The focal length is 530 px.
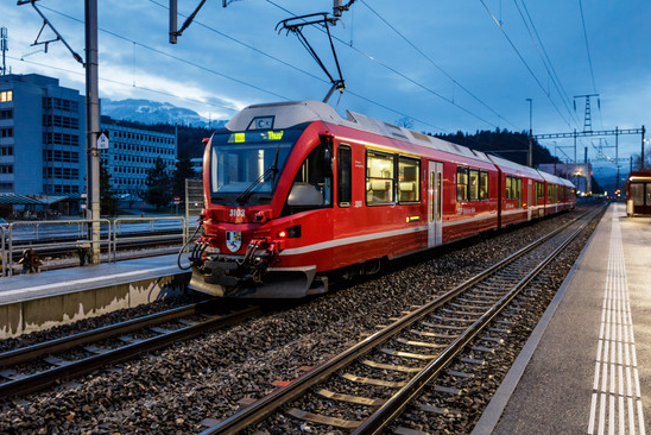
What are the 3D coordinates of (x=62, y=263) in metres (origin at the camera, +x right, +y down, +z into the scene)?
(-7.38, 1.28, 14.84)

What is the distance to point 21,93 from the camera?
236ft

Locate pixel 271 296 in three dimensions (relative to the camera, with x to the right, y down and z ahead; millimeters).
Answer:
(-861, 1259, 8438)

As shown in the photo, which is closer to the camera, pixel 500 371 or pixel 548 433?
pixel 548 433

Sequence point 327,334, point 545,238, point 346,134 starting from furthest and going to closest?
1. point 545,238
2. point 346,134
3. point 327,334

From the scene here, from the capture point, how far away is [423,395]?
524cm

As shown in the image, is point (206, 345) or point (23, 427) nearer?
point (23, 427)

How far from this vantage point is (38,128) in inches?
2900

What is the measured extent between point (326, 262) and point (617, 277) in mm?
7164

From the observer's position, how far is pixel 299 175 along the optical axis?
849 centimetres

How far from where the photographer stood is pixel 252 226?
8333mm

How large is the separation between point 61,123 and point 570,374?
8173cm

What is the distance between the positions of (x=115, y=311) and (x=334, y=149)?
4.51 metres

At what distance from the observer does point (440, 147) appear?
603 inches

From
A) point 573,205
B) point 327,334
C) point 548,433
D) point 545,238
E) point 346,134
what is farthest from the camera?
point 573,205

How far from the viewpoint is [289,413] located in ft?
15.6

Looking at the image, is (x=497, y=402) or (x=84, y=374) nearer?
(x=497, y=402)

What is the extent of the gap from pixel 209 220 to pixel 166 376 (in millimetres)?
3611

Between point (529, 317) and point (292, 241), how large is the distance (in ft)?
13.0

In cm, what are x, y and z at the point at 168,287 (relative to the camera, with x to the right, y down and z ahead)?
(-294, 130, 989)

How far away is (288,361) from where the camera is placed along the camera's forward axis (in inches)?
242

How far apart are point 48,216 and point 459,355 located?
52369 millimetres

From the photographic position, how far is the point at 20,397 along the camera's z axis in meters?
5.19
